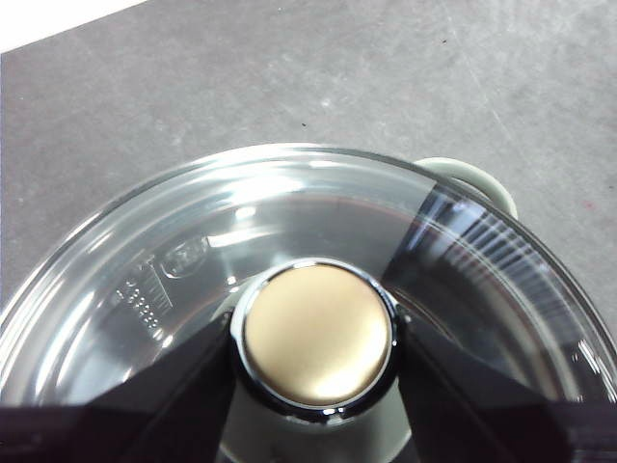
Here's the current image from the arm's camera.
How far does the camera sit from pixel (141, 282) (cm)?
Approximately 18 cm.
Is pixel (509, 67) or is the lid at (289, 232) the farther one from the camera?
Pixel (509, 67).
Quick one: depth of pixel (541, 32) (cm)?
Approximately 54 cm.
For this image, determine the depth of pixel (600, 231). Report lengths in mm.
Approximately 376 mm.
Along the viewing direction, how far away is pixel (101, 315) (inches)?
Approximately 7 in.
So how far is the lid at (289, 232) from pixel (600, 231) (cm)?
Approximately 31 cm.
